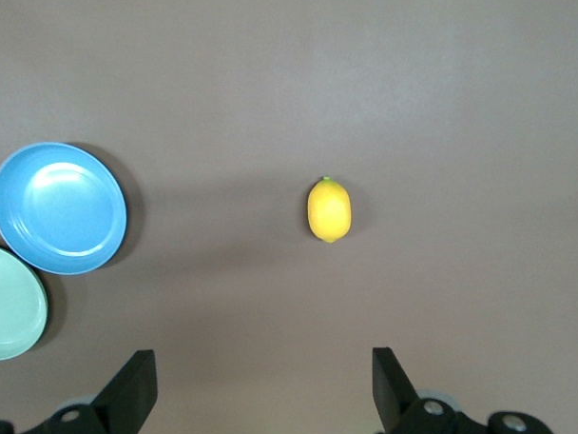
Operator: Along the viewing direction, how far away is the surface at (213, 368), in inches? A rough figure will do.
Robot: Approx. 24 in
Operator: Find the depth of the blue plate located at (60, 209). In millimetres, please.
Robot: Approx. 549 mm
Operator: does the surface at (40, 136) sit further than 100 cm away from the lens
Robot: No
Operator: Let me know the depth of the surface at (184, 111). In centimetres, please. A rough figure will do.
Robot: Approx. 53 cm
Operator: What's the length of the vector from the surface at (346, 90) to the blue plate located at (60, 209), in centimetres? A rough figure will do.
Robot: Approx. 46 cm
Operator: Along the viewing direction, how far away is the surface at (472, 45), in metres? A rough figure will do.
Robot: Approx. 0.50 m
